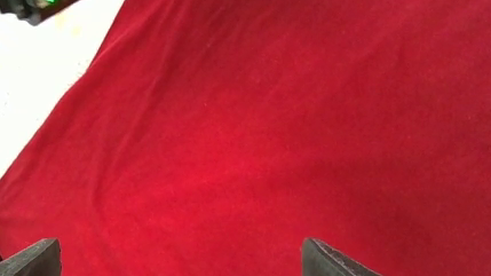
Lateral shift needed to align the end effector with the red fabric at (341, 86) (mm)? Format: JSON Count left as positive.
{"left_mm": -117}

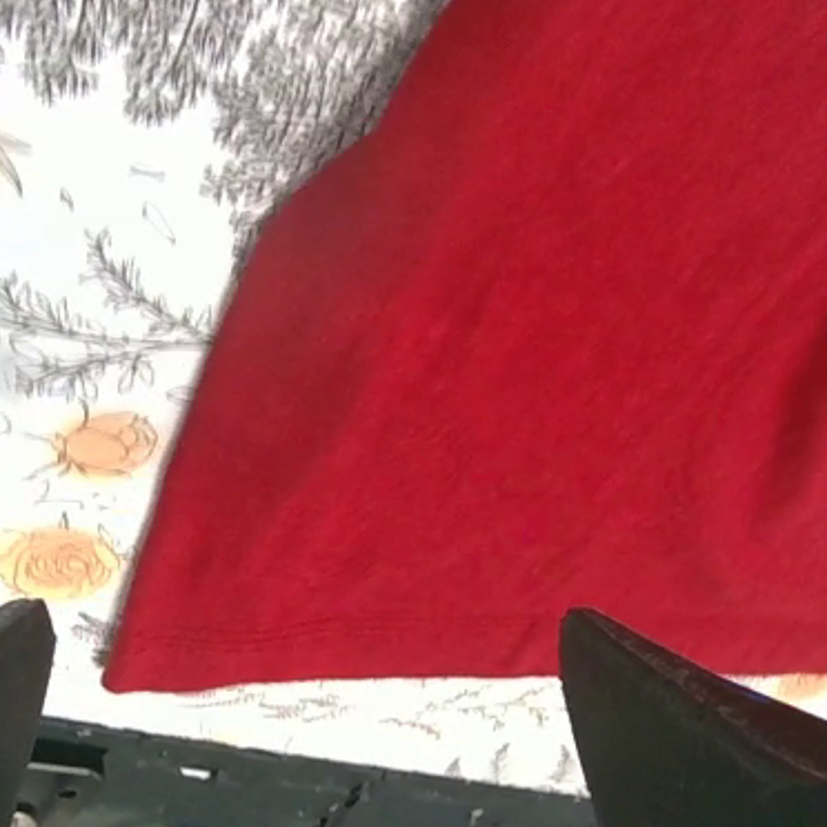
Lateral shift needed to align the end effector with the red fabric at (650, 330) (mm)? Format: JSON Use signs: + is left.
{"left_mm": -78}

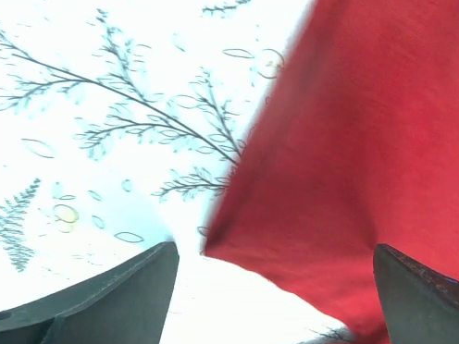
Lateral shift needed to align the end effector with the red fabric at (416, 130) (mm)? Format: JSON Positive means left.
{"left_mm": -52}

